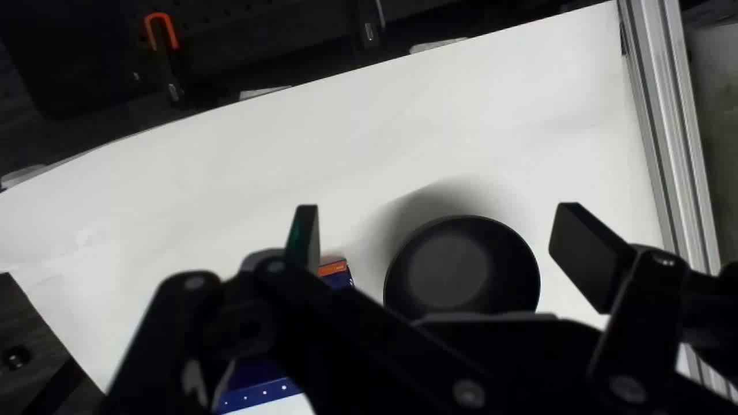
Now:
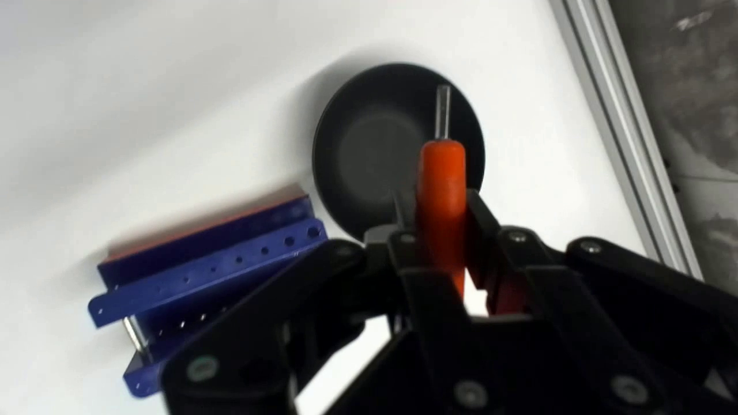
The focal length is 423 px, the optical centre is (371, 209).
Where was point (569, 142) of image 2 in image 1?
hidden
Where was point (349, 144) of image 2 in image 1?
[420, 258]
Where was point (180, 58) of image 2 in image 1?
[293, 168]
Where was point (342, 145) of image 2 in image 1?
[414, 258]
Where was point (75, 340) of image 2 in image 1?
hidden
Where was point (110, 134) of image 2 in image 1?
[230, 220]
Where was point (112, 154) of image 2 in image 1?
[229, 235]
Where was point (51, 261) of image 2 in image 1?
hidden
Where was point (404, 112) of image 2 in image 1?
[476, 240]
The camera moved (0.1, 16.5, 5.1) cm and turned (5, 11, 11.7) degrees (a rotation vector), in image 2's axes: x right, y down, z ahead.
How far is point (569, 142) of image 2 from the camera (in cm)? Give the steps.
Same point in image 1: hidden, so can't triangulate
Estimated depth: about 50.7 cm
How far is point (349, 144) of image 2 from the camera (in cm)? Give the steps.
Same point in image 1: (420, 258)
Lens distortion: small
Without the rotation = (420, 258) rotated by (-5, -11, -11.7) degrees = (352, 293)
Parallax in y = 293 - 144 = 149 px
Pixels from centre = 293 - 209 = 84 px
Depth = (focal length * move down - pixels from centre * move ahead) / parallax = (423 * 16.5 - 84 * 5.1) / 149 = (6979.5 - 428.4) / 149 = 6551.1 / 149 = 44.0 cm
